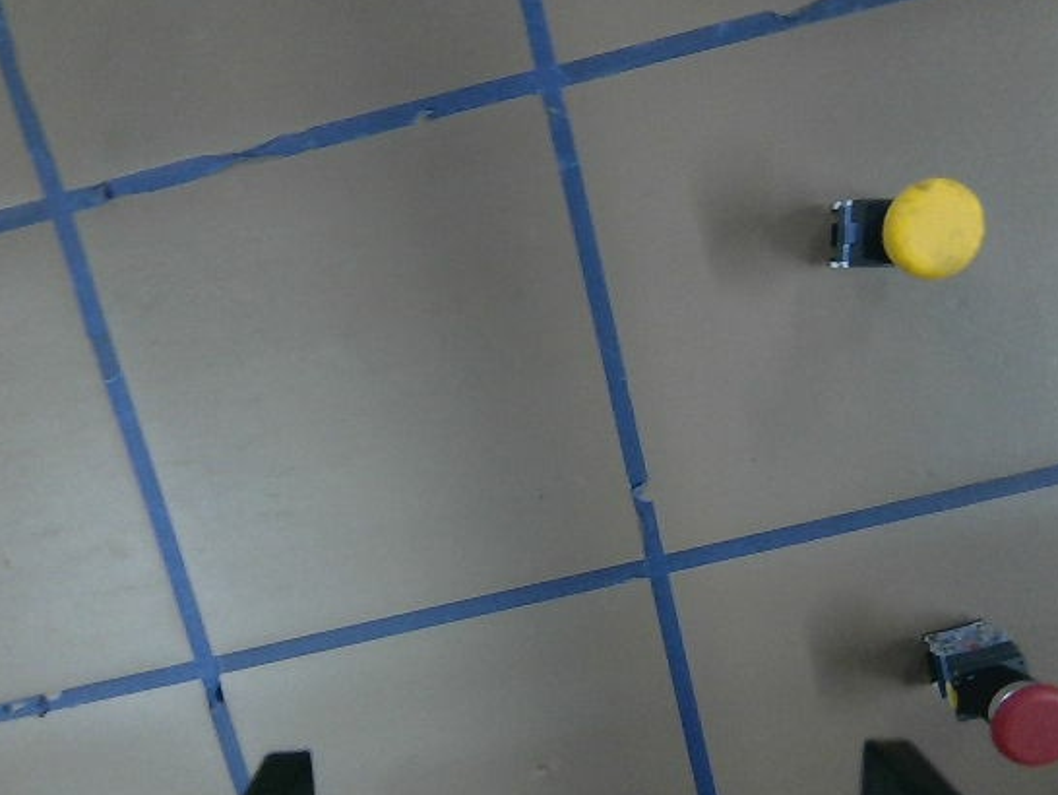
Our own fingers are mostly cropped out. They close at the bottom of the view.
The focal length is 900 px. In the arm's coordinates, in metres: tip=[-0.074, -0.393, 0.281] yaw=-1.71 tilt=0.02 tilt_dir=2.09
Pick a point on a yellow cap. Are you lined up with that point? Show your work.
Yellow cap: at (934, 220)
Going straight down, the gripper lands at: (550, 486)
Offset right in the picture ≈ 0.148 m
Offset up in the picture ≈ 0.117 m
Picture right, in the arm's axes = (cos(yaw), sin(yaw)) = (cos(-1.71), sin(-1.71)) = (-0.139, -0.990)
Picture up, in the arm's axes = (-sin(yaw), cos(yaw)) = (0.990, -0.139)
Move = offset right × picture right + offset up × picture up = 0.148 × (-0.139, -0.990) + 0.117 × (0.990, -0.139) = (0.095, -0.163) m
Target = tip + move = (-0.074, -0.393) + (0.095, -0.163) = (0.021, -0.556) m
Distance to move = √(0.095² + (-0.163)²) = 0.189 m
Lined up (within 0.02 m)? 0.189 ≥ 0.02, so no
